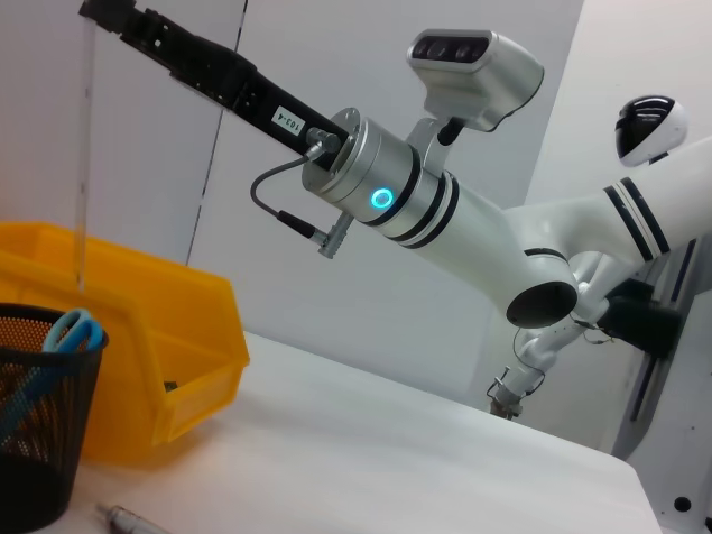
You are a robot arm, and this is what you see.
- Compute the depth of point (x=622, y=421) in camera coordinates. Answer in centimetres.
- 214.8cm
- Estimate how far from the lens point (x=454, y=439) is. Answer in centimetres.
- 68.8cm
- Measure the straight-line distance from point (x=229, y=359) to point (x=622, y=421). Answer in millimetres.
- 1890mm
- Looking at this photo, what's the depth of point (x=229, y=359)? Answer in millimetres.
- 553mm
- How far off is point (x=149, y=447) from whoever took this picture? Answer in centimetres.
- 44.3cm
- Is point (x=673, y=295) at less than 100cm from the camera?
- no
